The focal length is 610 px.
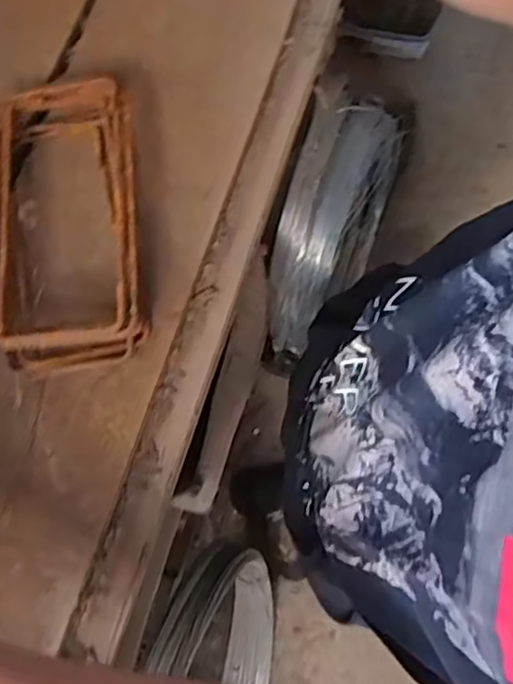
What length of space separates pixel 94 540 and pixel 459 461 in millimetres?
270

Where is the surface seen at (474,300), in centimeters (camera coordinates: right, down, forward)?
(12.0, -2.5, 33.9)

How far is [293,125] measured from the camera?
0.51 meters

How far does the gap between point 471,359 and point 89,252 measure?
0.30 meters

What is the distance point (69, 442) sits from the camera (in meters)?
0.45

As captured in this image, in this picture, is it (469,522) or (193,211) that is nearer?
(469,522)

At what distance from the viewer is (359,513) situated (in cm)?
41.0

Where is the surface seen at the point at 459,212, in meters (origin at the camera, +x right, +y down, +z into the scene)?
(0.498, -0.325, 1.495)

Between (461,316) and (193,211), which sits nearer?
(461,316)

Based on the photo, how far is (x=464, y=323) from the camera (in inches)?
13.51

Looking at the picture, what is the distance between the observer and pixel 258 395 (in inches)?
60.55

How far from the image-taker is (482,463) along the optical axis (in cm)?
28.4

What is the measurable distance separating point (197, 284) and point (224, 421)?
181 mm

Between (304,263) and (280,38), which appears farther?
(304,263)

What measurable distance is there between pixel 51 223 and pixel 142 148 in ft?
0.31

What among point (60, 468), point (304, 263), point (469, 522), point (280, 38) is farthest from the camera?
point (304, 263)

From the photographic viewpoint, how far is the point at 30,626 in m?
0.43

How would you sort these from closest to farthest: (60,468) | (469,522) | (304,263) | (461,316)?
(469,522)
(461,316)
(60,468)
(304,263)

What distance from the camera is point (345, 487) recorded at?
0.41 metres

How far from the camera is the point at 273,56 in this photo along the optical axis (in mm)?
502

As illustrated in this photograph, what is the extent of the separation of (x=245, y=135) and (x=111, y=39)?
0.445 feet

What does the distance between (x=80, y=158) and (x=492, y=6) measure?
31.7 cm

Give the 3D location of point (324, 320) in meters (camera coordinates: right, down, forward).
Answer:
(0.066, -0.024, 0.602)
